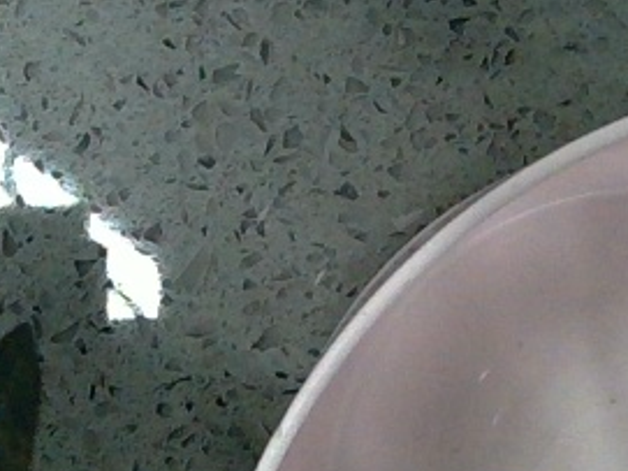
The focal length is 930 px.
the surface at (77,346) distance to camera: 122 millimeters
the surface at (107,400) distance to camera: 124 millimeters
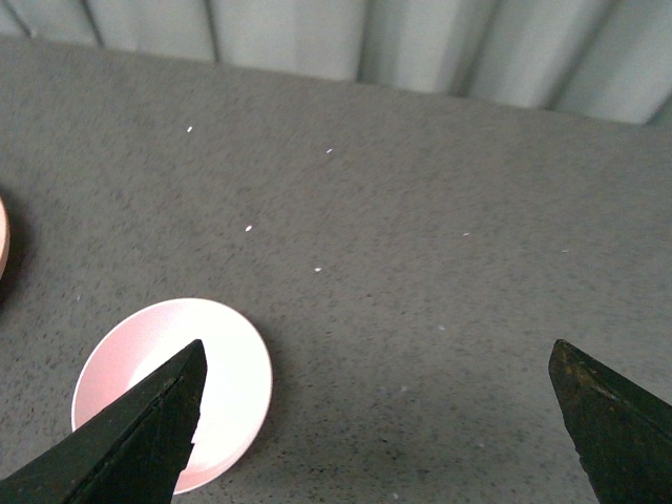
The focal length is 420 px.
the surface at (284,29) distance to camera: 461 millimeters
the surface at (162,149) distance to camera: 422 millimeters
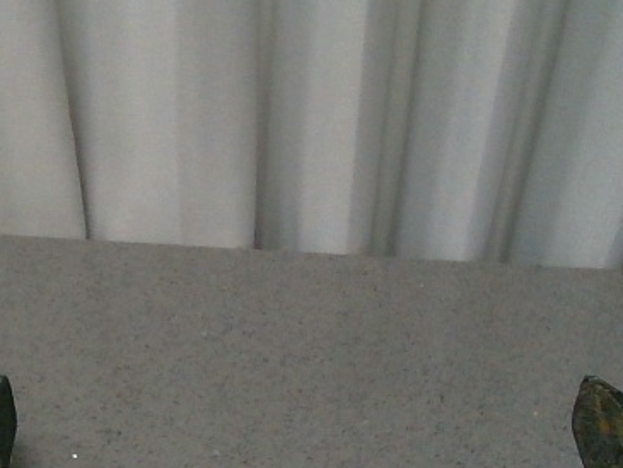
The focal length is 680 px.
the surface at (504,229) distance to camera: 733 millimeters
the surface at (23,163) distance to camera: 632 millimeters
